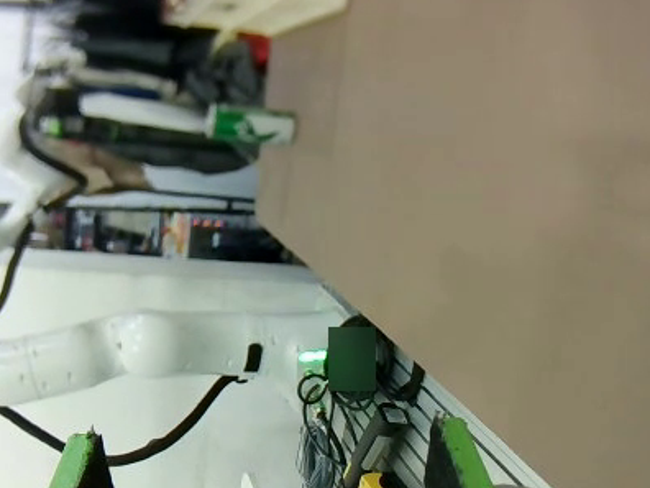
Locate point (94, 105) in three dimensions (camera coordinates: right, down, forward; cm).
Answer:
(-64.8, -39.8, 161.0)

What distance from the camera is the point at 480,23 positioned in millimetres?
472

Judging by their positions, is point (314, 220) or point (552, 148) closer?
point (552, 148)

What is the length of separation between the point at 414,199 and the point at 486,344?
17.5 cm

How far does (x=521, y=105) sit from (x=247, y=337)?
0.604m

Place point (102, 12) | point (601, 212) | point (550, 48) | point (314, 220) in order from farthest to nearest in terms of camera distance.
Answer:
point (102, 12)
point (314, 220)
point (550, 48)
point (601, 212)

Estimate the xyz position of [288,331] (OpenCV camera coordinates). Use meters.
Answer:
(-0.058, 0.140, 0.971)

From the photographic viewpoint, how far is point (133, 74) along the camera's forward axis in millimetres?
1674

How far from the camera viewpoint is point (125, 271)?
5.743 ft

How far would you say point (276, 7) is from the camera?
0.783 metres

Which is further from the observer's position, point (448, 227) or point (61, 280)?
point (61, 280)

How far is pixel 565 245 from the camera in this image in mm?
376

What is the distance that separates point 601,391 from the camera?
1.095ft

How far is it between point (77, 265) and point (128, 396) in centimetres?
43.3

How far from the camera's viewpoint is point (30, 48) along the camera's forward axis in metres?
1.887

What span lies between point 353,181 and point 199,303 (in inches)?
48.85

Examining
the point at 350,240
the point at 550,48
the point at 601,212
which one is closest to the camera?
the point at 601,212

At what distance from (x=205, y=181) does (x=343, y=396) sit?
1.061 m

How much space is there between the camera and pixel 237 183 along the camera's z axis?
1.865 m

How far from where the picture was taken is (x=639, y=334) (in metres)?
0.311

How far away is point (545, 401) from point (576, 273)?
0.289 ft

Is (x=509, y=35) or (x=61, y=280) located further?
(x=61, y=280)

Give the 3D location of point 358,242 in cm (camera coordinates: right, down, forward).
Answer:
(3.9, -0.2, 69.3)
